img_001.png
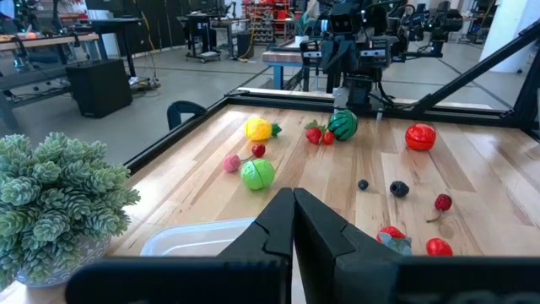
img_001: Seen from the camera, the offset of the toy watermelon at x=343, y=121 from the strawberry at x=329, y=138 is 3.0 cm to the right, 3.4 cm up and 0.4 cm forward.
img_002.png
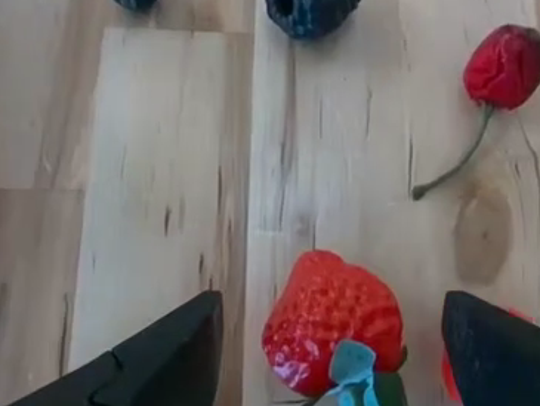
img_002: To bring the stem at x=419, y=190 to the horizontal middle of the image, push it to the left.
